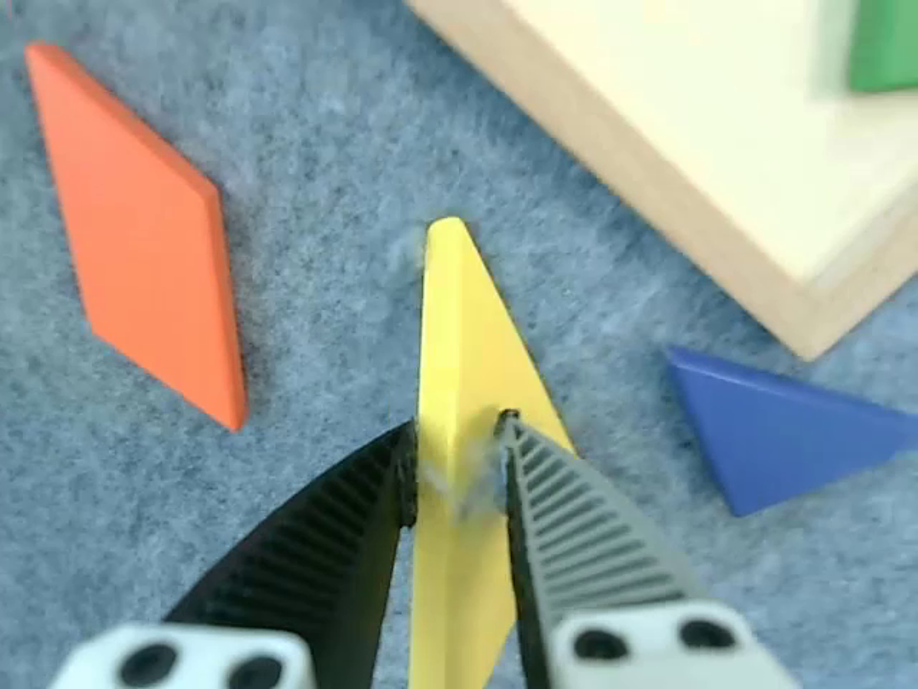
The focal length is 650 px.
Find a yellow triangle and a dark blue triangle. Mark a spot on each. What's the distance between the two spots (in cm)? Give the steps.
Yellow triangle: pixel (459, 330), depth ≈ 12.1 cm
Dark blue triangle: pixel (782, 432), depth ≈ 14.1 cm
Offset across the image ≈ 7.3 cm
Depth offset = 14.1 - 12.1 = 2.0 cm
Distance = sqrt(offset across the image^2 + depth offset^2) = sqrt(7.3^2 + 2.0^2) = 7.6 cm
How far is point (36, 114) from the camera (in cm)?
11.3
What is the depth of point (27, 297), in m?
0.128
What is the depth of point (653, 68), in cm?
11.3
